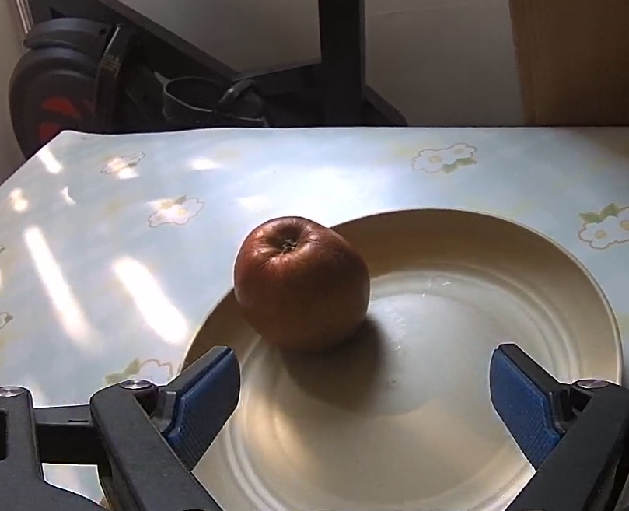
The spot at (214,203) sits 425 mm from the camera.
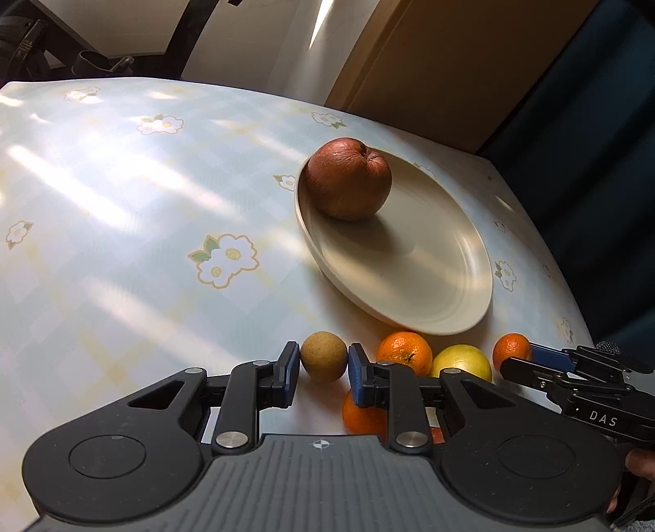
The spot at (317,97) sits 495 mm from the camera.
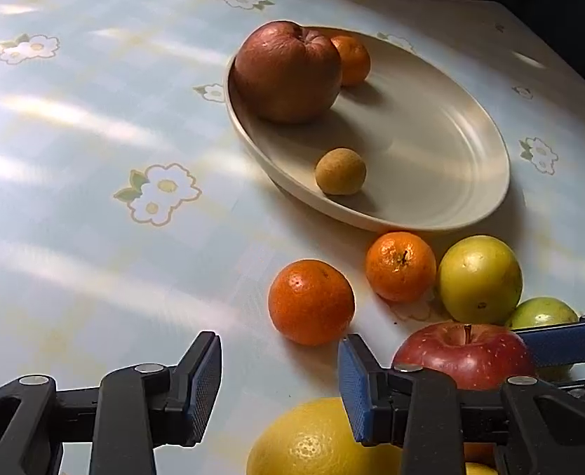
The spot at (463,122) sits 354 mm from the camera.
